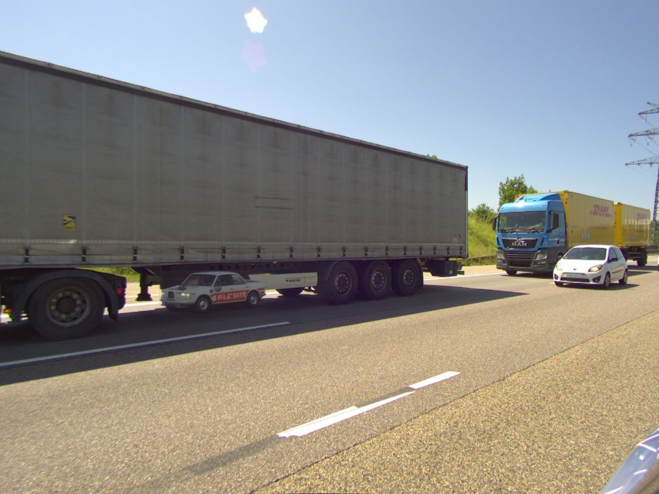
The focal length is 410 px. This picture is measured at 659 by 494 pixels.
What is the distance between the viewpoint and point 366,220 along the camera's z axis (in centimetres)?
1030

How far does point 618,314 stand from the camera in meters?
8.53

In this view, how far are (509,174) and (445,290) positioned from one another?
30.1 metres

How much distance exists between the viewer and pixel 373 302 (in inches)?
395

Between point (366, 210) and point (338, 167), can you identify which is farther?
point (366, 210)

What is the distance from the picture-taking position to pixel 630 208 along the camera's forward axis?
26.1 metres

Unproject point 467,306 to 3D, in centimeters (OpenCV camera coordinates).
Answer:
(325, 135, 970)

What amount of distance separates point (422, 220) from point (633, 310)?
207 inches

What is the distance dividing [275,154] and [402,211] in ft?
14.0

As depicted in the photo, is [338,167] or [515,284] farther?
[515,284]

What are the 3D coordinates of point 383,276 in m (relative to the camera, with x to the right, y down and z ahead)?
(1.42, 0.77, 10.92)

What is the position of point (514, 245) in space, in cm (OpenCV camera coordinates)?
(857, -6, 1909)

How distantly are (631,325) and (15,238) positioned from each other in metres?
10.1

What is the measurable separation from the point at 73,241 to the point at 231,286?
2.83m

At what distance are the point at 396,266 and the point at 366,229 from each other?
1817 millimetres

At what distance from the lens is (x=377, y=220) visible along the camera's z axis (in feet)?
34.7

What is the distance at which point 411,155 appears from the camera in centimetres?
1154

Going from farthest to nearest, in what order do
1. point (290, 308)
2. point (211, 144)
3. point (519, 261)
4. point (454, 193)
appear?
point (519, 261), point (454, 193), point (290, 308), point (211, 144)

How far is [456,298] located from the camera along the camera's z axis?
10.9 meters

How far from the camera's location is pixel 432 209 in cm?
1217

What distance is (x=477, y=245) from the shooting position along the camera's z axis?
36086mm

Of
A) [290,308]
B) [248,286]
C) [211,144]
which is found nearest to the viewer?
[211,144]

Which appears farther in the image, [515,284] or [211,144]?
[515,284]
